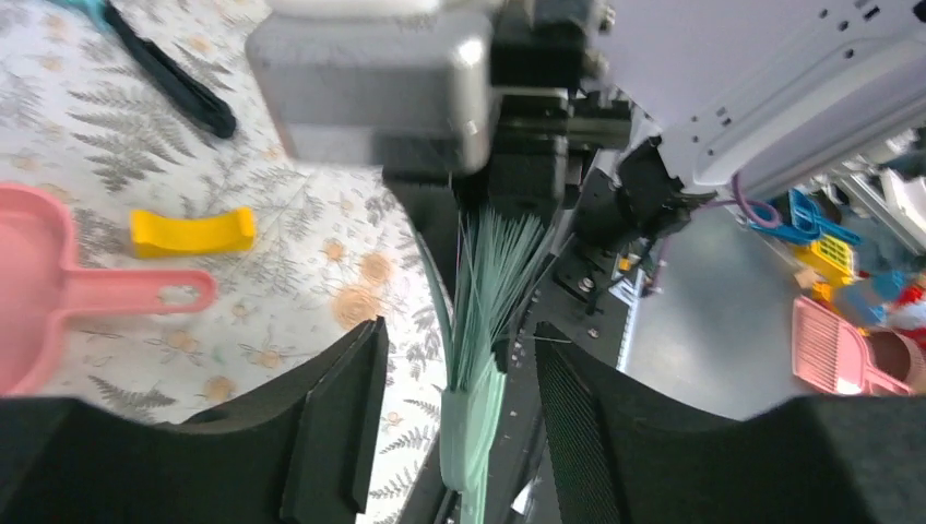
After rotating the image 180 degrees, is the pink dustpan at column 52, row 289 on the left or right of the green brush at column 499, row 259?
Right.
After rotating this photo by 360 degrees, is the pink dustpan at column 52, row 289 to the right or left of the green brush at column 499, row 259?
Left.
